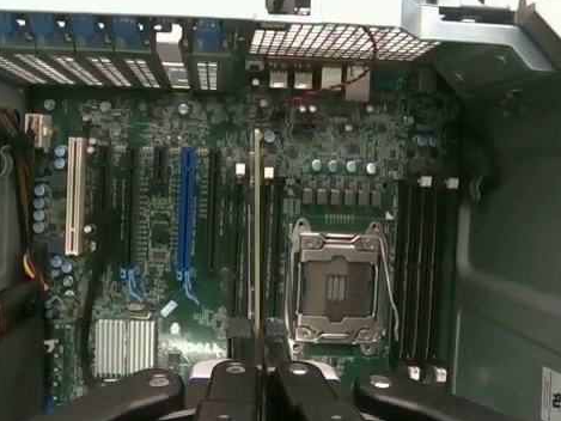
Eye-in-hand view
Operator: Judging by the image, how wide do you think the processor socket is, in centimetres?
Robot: 7.7 cm
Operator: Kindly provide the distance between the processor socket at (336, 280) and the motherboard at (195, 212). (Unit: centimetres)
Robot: 11.9 cm
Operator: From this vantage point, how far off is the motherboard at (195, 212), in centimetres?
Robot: 35.5 cm
